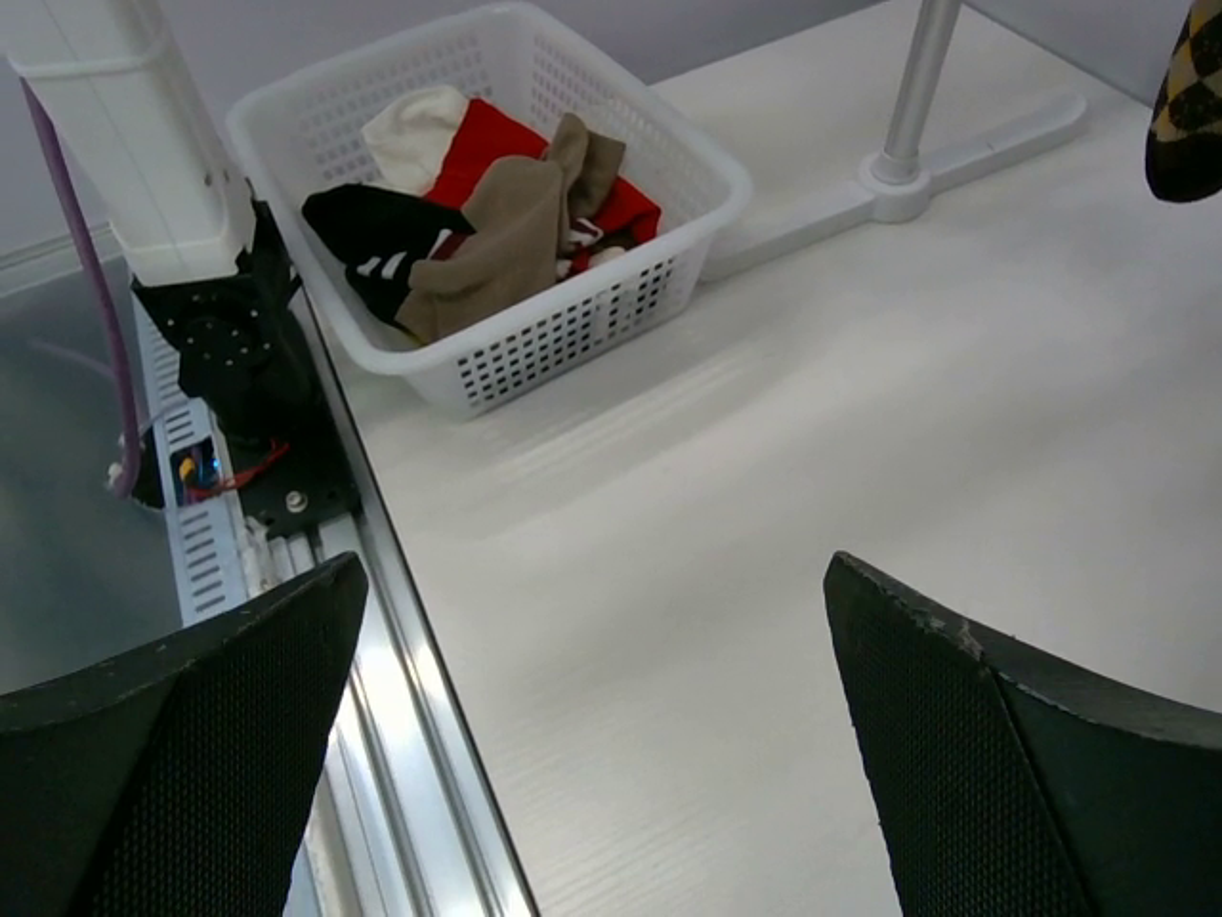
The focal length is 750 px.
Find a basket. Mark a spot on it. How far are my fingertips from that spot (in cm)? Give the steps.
Where the fingertips would meet: pixel (592, 566), depth ≈ 14.9 cm
Basket: pixel (556, 325), depth ≈ 45.6 cm
Ahead = object depth − fingertip depth = 45.6 − 14.9 = 30.7 cm
Right of the fingertips ≈ -2.9 cm
Down from the fingertips ≈ -10.5 cm
Total distance = √(ahead² + right² + down²) = √(30.7² + (-2.9)² + (-10.5)²) = 32.6 cm
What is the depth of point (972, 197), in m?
0.587
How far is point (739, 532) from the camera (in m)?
0.439
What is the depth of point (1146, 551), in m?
0.410
